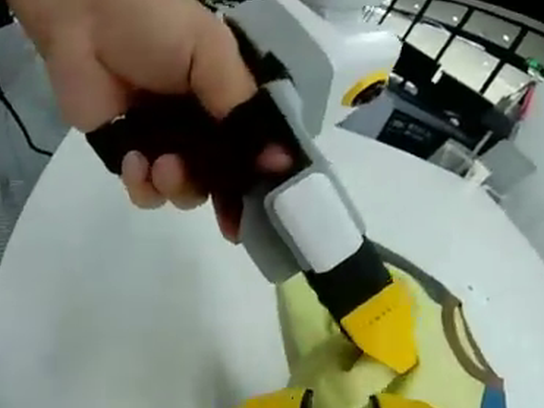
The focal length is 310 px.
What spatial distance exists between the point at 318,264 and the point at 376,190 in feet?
1.550

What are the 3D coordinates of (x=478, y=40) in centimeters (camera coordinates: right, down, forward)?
(250.4, -230.2, 299.8)

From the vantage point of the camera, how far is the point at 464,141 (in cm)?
219.9

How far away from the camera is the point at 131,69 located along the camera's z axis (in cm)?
10.3

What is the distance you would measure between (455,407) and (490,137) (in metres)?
2.601

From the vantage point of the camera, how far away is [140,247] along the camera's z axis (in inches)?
10.42

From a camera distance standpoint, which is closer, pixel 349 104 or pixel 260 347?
pixel 349 104

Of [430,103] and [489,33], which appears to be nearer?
[430,103]

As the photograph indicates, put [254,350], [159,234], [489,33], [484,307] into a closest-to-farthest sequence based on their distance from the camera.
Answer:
[254,350]
[159,234]
[484,307]
[489,33]

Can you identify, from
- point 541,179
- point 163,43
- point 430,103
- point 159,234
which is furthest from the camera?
point 430,103

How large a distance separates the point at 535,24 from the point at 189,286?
13.719ft

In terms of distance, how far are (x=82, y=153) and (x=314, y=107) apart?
332mm

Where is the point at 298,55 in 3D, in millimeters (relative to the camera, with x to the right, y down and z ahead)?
(7, -56, 107)

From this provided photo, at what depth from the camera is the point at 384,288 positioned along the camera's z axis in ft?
0.343

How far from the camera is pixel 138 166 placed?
0.125 metres

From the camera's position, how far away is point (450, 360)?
264 mm

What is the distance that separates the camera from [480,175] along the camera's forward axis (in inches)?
33.26

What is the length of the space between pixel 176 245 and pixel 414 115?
2244 millimetres

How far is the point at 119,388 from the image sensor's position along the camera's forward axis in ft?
0.534

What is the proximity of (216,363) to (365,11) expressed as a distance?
0.777 ft

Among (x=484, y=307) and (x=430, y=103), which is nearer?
(x=484, y=307)

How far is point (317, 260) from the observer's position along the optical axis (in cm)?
9.8

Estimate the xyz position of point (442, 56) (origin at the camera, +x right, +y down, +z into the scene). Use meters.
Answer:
(2.232, -2.195, 3.554)
